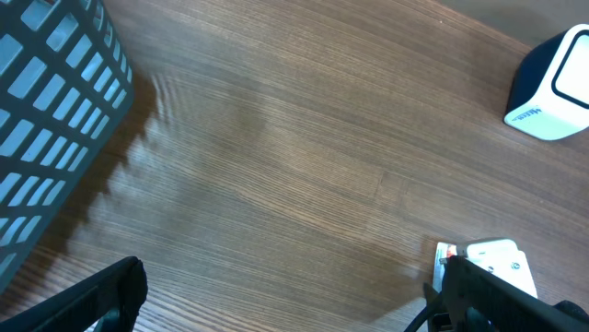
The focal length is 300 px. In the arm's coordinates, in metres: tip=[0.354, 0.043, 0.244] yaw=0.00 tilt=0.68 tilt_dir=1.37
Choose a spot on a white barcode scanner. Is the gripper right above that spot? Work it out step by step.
White barcode scanner: at (548, 98)
Where the gripper would land: (258, 240)
Offset right in the picture ≈ 0.352 m
Offset up in the picture ≈ 0.175 m
Picture right, in the arm's axes = (cos(yaw), sin(yaw)) = (cos(0.00), sin(0.00)) = (1.000, 0.000)
Picture up, in the arm's axes = (-sin(yaw), cos(yaw)) = (0.000, 1.000)
Move = offset right * picture right + offset up * picture up = 0.352 * (1.000, 0.000) + 0.175 * (0.000, 1.000) = (0.352, 0.175) m
New position = tip + move = (0.354, 0.043) + (0.352, 0.175) = (0.706, 0.218) m
Length of the move = sqrt(0.352^2 + 0.175^2) = 0.393 m
Lined up (within 0.02 m)? 0.393 >= 0.02, so no
